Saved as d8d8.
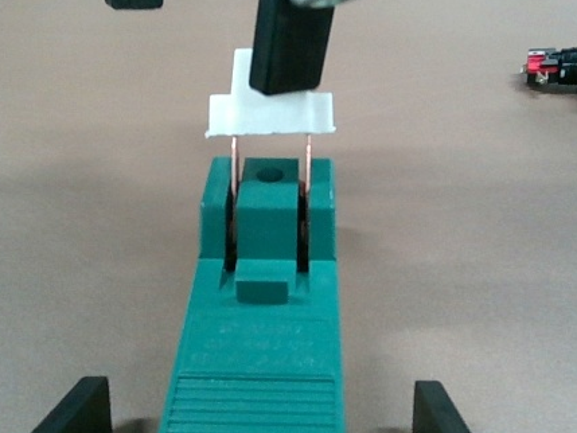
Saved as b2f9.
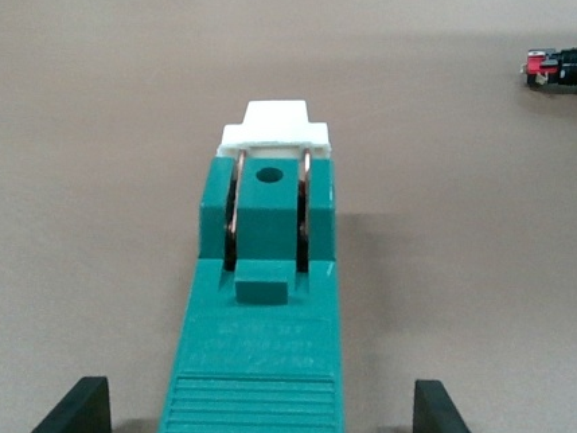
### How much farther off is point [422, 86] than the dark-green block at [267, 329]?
~7.3 inches.

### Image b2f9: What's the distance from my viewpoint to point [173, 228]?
~8.8 inches.

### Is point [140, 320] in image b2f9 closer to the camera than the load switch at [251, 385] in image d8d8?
No.

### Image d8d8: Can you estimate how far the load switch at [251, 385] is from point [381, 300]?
~3.0 inches.

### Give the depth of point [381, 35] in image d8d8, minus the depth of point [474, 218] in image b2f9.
6.5 inches.

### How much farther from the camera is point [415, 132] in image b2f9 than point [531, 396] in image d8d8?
4.9 inches.

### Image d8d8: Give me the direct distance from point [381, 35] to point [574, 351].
~11.3 inches.

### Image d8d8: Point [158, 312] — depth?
~7.4 inches.

